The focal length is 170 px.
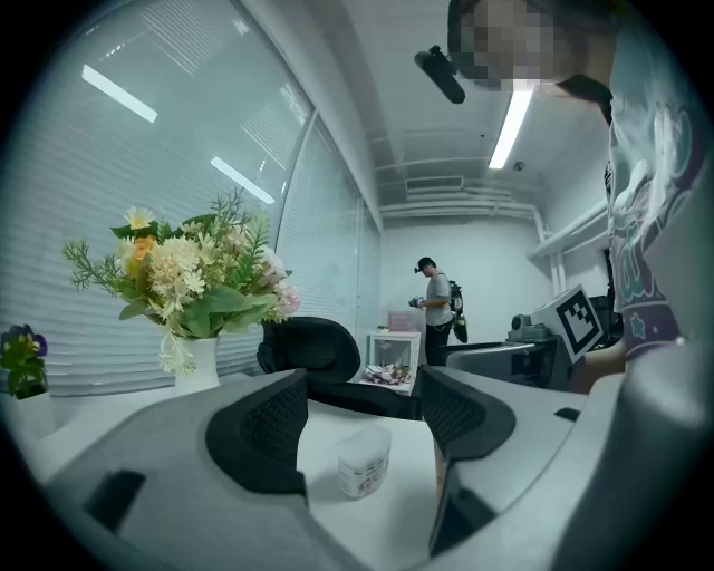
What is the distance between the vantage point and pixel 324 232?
1075 mm

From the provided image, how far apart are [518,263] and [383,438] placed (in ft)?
11.359

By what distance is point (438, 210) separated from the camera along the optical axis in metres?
2.517

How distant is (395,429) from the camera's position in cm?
27.9

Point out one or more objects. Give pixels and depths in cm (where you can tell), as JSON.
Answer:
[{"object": "person", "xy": [437, 308], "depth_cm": 180.2}, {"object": "container", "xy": [364, 460]}]

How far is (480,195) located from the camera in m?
2.220

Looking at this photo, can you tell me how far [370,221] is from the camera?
7.476 ft

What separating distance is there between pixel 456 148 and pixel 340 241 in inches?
93.71

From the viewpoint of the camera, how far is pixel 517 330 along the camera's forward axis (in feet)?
0.553

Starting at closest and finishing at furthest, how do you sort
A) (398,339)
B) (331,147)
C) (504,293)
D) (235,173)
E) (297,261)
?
(235,173)
(297,261)
(331,147)
(398,339)
(504,293)

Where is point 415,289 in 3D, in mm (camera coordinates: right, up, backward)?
(855, -27, -2663)

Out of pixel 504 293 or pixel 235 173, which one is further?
pixel 504 293

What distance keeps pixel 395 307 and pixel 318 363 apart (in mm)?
2404

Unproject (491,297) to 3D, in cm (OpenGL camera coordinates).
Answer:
(208.0, -15.3, -234.0)

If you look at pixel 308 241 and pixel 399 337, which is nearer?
pixel 308 241

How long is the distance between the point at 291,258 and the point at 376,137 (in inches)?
96.38

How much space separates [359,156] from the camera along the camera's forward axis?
5.592ft

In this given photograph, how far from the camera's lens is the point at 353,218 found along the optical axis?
160.6 centimetres
